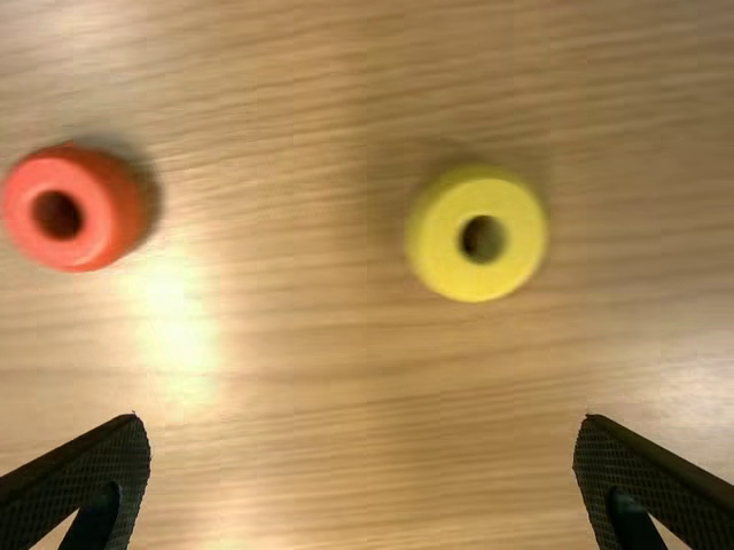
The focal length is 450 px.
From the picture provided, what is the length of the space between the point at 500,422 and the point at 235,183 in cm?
15.0

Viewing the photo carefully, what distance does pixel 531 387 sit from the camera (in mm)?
192

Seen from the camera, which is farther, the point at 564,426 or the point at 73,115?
the point at 564,426

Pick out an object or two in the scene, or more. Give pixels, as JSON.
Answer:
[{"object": "yellow ring", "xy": [522, 235]}, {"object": "orange ring", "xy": [109, 206]}]

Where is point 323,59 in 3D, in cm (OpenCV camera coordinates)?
(-1.2, -7.5, 15.1)

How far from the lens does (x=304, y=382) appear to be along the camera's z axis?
7.45 inches

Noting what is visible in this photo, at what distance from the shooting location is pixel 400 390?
0.627 ft

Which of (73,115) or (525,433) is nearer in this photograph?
(73,115)

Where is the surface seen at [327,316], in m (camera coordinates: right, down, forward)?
(-0.013, 0.016, 0.180)

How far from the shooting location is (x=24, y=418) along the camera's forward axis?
0.193 metres

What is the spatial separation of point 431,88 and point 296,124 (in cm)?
4.9

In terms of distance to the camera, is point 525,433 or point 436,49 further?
point 525,433

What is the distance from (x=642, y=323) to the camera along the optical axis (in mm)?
183

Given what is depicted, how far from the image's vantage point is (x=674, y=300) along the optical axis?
18.1cm

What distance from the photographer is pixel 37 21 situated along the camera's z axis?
147 mm

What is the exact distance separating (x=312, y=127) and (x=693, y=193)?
14.5 cm

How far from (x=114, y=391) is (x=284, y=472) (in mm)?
83

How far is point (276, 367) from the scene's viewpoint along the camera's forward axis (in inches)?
7.36
